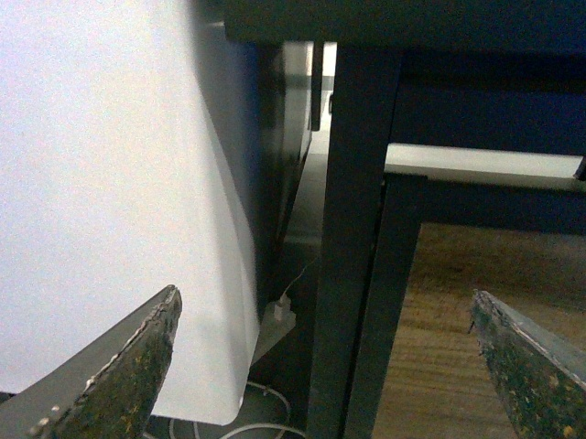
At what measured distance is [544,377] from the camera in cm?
7.4

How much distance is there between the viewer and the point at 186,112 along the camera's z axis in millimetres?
190

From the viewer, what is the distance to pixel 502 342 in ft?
0.283

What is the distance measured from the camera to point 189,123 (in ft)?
0.632

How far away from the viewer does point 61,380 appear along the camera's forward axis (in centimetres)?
6.4

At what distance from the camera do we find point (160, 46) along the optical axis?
0.563ft

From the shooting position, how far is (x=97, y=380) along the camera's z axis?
6.5 cm

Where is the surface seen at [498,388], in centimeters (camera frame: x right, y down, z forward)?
(5.0, 4.0, 8.8)

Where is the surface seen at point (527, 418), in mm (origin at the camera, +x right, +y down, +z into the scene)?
(51, 43, 79)

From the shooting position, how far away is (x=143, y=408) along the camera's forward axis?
0.081m

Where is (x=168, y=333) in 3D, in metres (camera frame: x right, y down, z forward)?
(-0.031, 0.027, 0.090)

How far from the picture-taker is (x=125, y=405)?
0.074 metres
